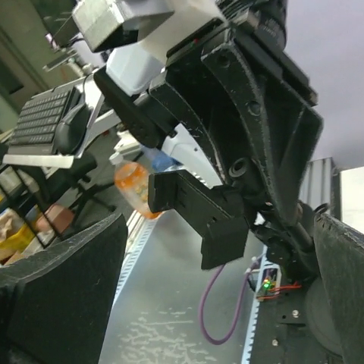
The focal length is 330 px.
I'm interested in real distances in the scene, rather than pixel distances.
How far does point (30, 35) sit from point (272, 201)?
5845 mm

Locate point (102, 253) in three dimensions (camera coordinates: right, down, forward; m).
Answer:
(-0.028, 0.026, 0.123)

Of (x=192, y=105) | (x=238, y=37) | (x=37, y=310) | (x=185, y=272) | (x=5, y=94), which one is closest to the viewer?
(x=37, y=310)

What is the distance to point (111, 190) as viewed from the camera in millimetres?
3214

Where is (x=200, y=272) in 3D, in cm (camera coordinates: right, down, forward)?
(4.0, 18.7, 67.4)

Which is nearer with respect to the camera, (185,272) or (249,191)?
(249,191)

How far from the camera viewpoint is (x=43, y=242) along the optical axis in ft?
9.667

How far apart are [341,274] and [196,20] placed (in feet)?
0.526

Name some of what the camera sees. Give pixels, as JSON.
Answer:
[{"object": "clamp", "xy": [206, 220]}]

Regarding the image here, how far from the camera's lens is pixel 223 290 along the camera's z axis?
60.6 centimetres

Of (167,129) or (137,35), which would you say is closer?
(137,35)

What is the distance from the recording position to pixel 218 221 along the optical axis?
17.2cm

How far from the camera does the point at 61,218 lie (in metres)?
3.094

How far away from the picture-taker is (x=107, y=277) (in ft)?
0.418

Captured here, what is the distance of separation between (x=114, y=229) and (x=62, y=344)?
49 millimetres

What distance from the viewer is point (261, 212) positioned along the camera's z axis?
0.733ft

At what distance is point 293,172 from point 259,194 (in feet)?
0.088

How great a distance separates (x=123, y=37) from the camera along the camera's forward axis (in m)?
0.192
